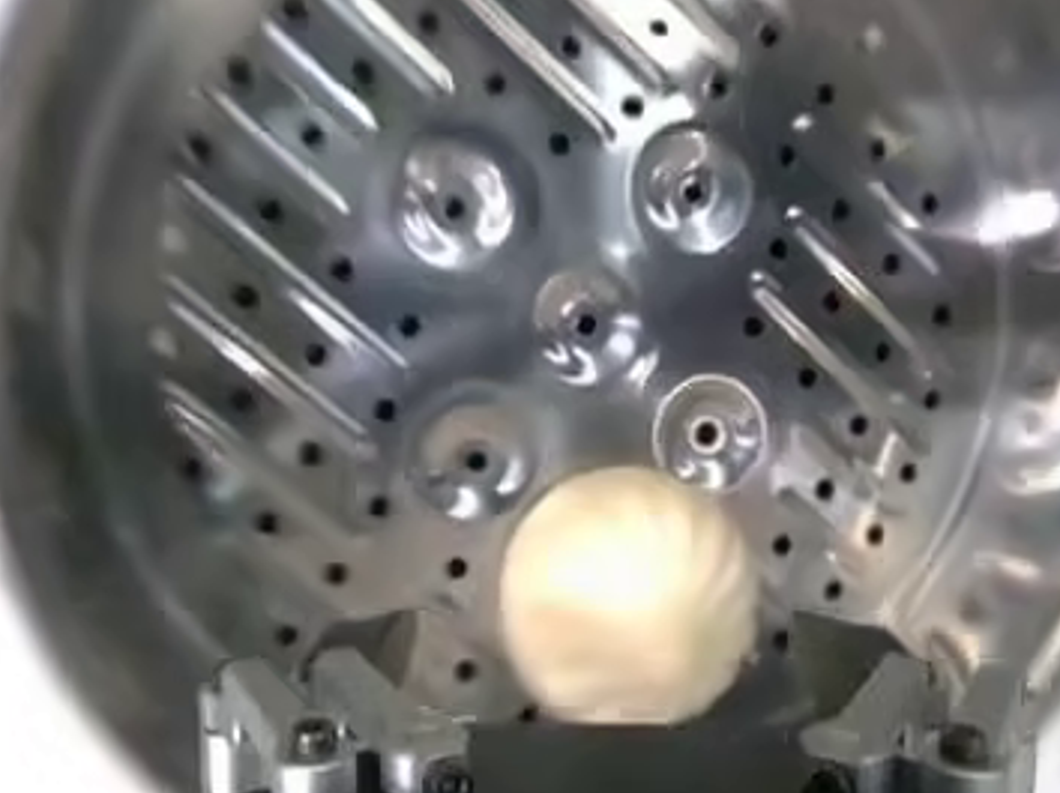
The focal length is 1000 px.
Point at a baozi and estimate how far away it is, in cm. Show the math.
Position in the image: (624, 594)
Edges: (498, 595), (759, 595)
Span in pixels = 759 - 498 = 261 px
Real span ≈ 7.3 cm
Distance = focal length * real span / span in pixels = 1000 * 7.3 / 261 = 28.0 cm
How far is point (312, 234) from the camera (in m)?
0.27
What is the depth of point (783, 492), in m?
0.31
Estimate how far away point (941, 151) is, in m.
0.31
